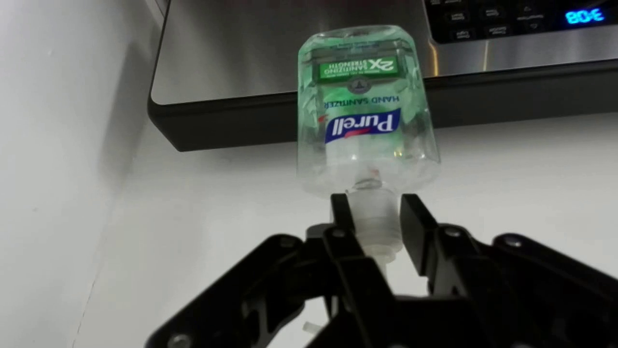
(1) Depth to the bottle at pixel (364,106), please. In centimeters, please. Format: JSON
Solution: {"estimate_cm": 17.8}
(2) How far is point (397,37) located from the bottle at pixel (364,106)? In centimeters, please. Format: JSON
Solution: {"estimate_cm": 5.1}
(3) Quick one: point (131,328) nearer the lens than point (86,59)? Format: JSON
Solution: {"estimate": true}
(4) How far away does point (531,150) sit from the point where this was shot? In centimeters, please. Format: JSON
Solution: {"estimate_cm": 36.7}
